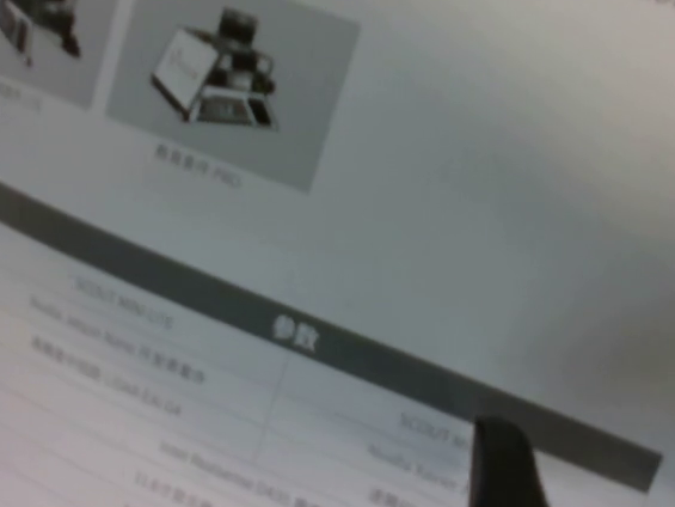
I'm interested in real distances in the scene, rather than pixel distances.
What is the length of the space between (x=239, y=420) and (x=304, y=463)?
0.63 inches

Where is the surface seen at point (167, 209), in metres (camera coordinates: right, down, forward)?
(-0.036, -0.009, 0.154)

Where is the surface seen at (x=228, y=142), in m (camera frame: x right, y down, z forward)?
(-0.022, -0.023, 0.150)

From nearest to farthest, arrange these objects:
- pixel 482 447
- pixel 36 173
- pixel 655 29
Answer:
pixel 482 447
pixel 655 29
pixel 36 173

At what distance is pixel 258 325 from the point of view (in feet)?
0.49

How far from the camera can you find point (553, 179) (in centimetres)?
13.4

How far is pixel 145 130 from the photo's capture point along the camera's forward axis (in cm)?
15.6

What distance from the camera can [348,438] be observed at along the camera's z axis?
14.4cm

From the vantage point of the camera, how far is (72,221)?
0.16 m

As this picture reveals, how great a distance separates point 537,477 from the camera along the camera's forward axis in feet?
0.31

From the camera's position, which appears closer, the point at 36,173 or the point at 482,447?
the point at 482,447

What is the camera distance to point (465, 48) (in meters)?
0.14

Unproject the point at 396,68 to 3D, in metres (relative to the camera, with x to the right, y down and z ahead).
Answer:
(0.011, -0.036, 0.141)

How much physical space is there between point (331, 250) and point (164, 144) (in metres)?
0.04

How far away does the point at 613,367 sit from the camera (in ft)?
0.43

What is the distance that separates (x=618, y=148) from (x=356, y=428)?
0.07 metres

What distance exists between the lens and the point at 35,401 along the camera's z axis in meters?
0.17

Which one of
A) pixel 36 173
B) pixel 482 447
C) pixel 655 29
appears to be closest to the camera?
pixel 482 447

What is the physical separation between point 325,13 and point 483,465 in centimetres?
9.2

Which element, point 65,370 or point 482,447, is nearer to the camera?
point 482,447

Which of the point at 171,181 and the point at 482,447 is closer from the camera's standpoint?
the point at 482,447

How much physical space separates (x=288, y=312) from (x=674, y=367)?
0.240 feet

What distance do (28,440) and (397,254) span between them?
9.5cm
